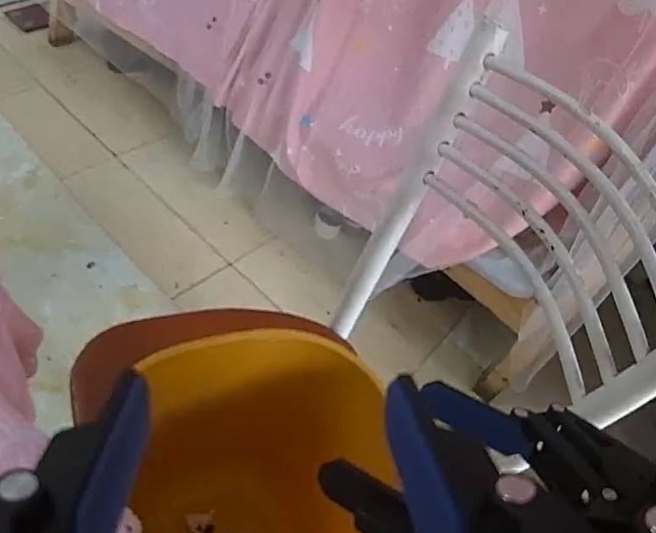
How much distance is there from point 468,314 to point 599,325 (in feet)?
3.393

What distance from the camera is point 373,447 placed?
1.318 feet

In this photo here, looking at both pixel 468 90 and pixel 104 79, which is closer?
pixel 468 90

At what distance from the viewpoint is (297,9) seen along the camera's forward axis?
1114 millimetres

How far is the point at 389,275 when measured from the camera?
3.866ft

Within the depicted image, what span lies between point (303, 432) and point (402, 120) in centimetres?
81.8

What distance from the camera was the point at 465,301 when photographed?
1438 mm

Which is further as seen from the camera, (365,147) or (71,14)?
(71,14)

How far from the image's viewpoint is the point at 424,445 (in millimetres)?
95

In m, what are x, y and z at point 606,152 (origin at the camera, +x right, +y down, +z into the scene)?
(0.520, -0.206, 0.863)

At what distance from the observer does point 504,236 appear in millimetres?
497

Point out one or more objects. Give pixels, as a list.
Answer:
- white chair [558,227]

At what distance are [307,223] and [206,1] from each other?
65.2cm

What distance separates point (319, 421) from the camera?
444 millimetres

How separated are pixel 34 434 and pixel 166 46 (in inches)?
55.04

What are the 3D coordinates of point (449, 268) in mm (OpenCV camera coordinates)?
(273, 5, 1169)

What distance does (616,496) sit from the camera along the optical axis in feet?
0.575

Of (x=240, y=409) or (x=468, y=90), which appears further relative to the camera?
(x=468, y=90)
